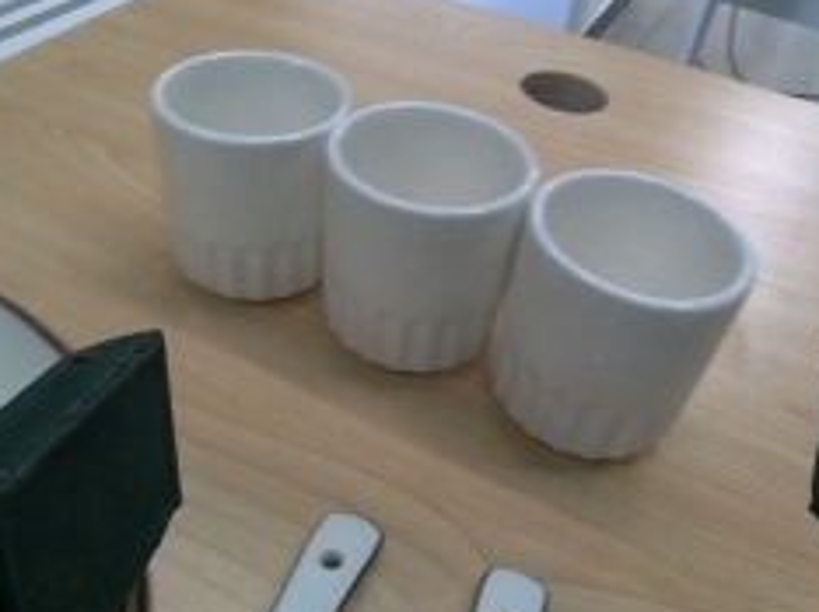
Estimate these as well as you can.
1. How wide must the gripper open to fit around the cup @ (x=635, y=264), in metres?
0.059 metres
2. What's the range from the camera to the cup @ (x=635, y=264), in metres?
0.243 metres
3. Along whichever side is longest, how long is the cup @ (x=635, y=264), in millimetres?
87 millimetres
